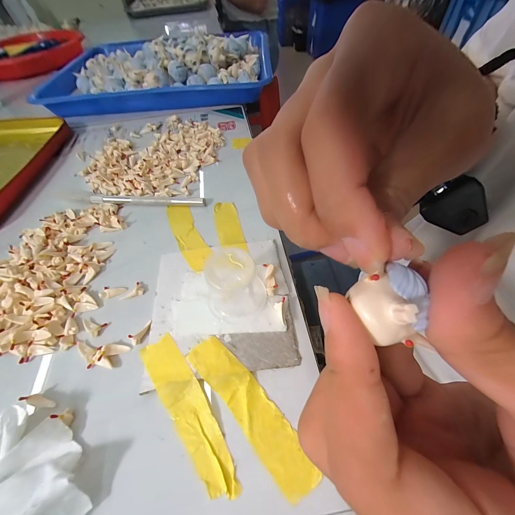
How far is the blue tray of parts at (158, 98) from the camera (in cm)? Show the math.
Endpoints: (30, 95), (273, 77)
Real size: about 38.8 cm
Size in pixels = sqrt((273 - 30)^2 + (95 - 77)^2) = 244 px
Focal length: about 230 px
Depth = focal length * real size / size in pixels = 230 * 38.8 / 244 = 36.6 cm
